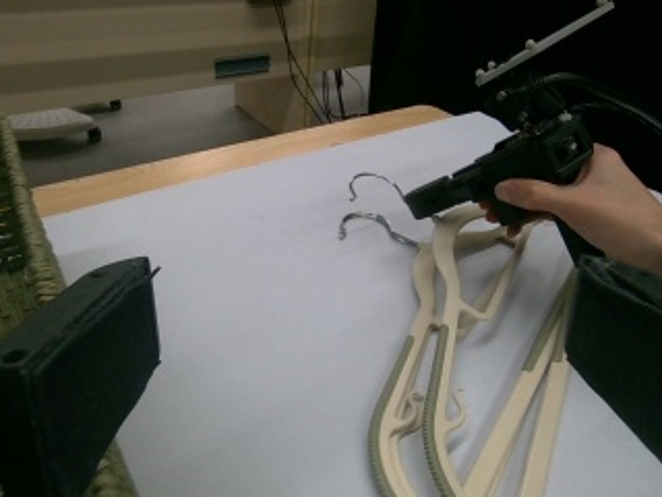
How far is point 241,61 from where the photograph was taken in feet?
4.954

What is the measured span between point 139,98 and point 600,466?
7.596 feet

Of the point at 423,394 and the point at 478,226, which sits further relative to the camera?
the point at 478,226

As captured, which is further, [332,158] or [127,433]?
[332,158]

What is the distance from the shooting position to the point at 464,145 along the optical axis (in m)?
0.602

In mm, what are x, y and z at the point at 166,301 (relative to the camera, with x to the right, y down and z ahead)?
(-123, 39, 330)

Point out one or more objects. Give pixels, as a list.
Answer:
- hangers (435, 340)

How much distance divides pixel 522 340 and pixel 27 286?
36.6 centimetres

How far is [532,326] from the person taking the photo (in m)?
0.349

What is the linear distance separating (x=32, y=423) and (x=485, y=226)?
1.436ft

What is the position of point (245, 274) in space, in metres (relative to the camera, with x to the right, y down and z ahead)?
(-0.070, 0.021, 0.362)

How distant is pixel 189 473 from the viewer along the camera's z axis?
0.769ft

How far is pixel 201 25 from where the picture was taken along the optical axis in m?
1.370

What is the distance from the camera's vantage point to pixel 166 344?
0.980 ft

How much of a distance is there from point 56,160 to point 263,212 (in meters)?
1.537

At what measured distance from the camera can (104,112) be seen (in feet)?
6.447

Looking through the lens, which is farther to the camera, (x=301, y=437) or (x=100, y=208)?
(x=100, y=208)

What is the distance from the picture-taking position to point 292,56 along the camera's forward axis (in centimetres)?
161.1
